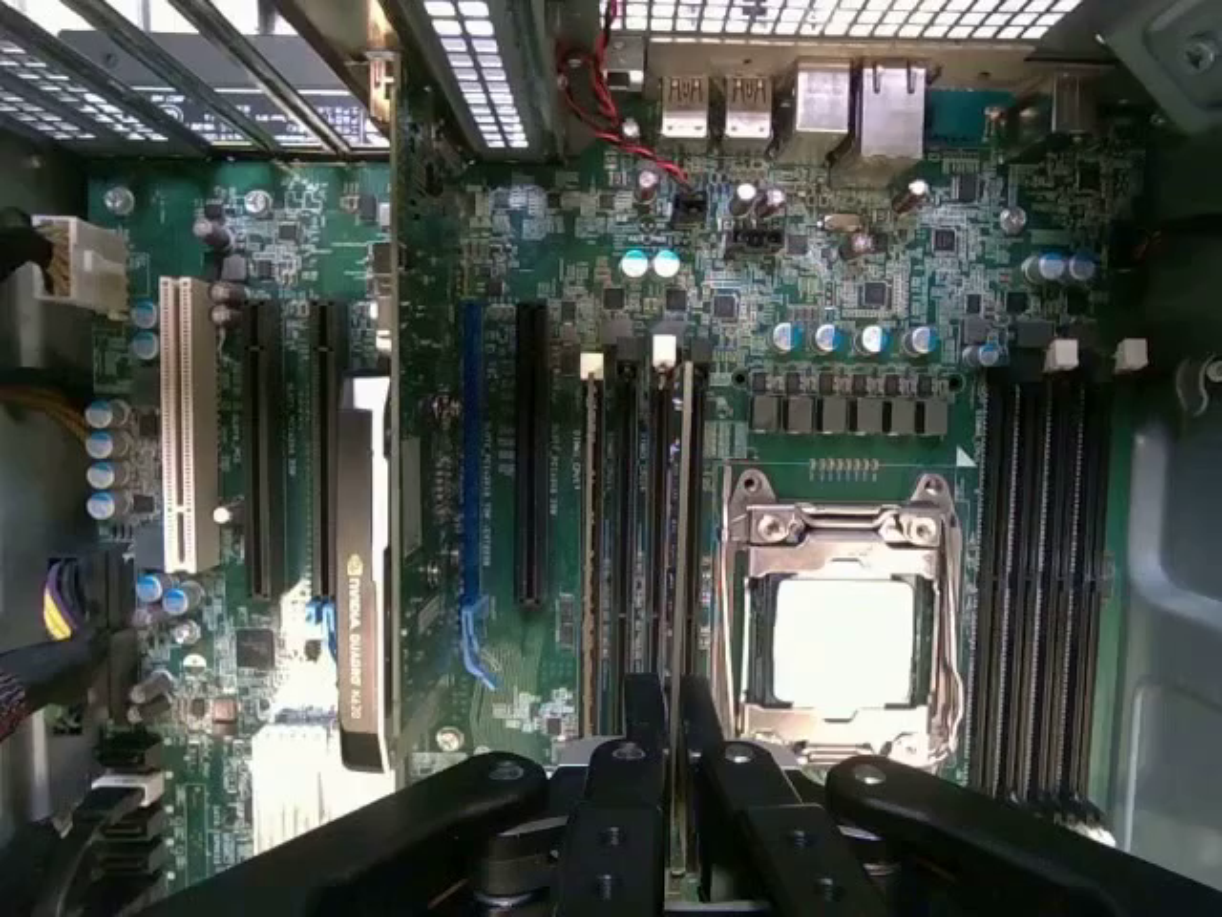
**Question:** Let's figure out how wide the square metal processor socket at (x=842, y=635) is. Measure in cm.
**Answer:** 4.3 centimetres

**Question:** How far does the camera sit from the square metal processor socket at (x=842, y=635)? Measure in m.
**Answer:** 0.229 metres

